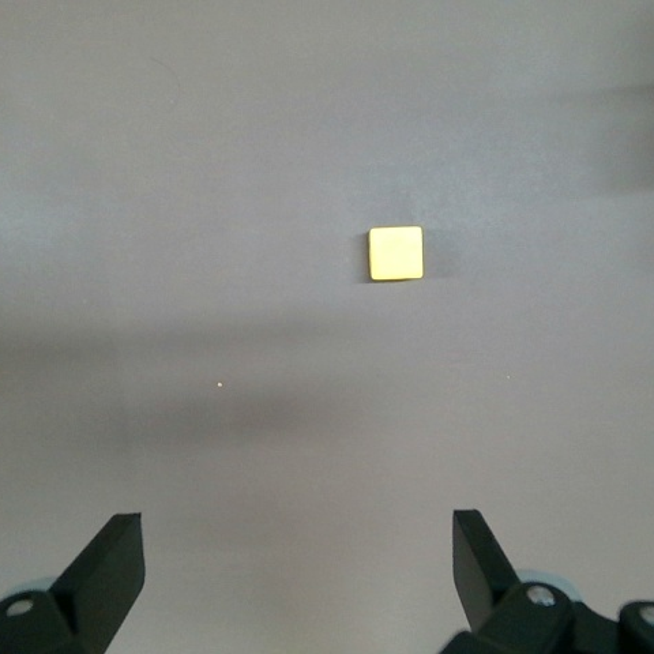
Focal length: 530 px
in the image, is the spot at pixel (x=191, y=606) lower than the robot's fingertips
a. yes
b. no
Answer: a. yes
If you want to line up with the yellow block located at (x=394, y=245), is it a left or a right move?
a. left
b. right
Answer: b. right
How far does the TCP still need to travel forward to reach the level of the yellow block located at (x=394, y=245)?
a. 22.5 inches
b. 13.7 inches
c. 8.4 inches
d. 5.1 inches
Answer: b. 13.7 inches
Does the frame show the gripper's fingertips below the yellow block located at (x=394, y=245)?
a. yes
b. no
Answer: a. yes
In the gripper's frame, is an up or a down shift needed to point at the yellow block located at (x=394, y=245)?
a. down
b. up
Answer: b. up
